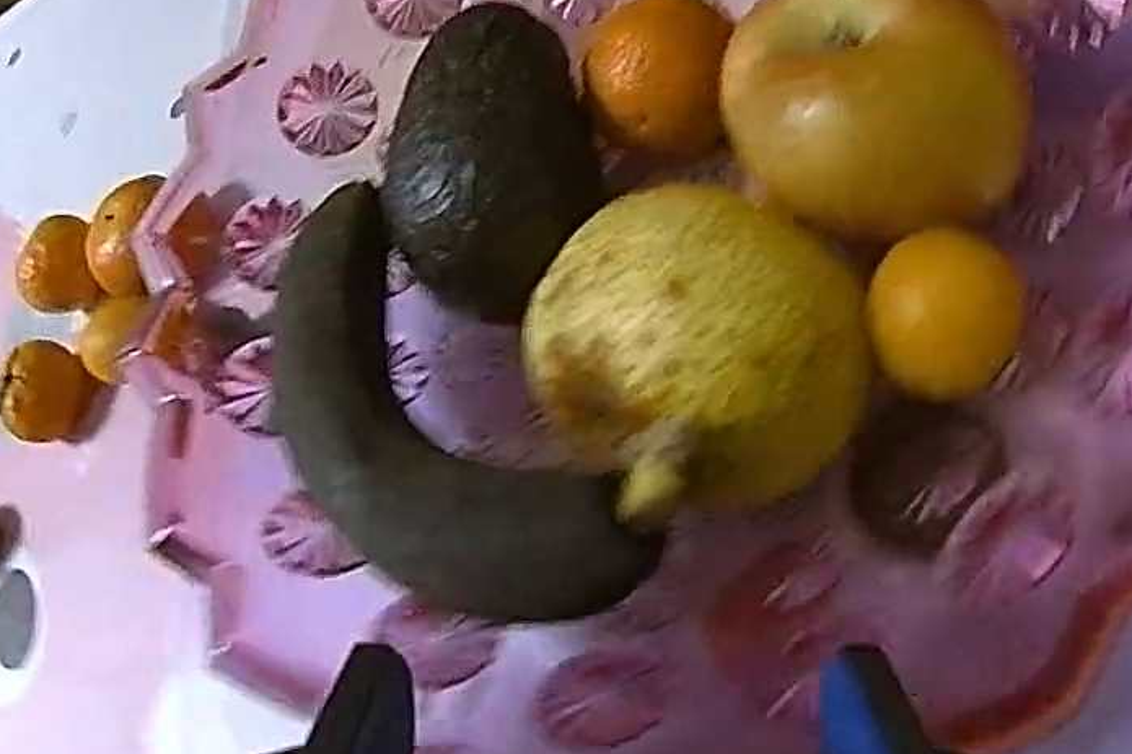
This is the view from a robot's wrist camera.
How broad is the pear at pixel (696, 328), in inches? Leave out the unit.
2.7
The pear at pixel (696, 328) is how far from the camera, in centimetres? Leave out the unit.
18.0
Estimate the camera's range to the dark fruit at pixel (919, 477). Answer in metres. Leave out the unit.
0.202
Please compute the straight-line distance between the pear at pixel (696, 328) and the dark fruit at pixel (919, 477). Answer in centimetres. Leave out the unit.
6.1
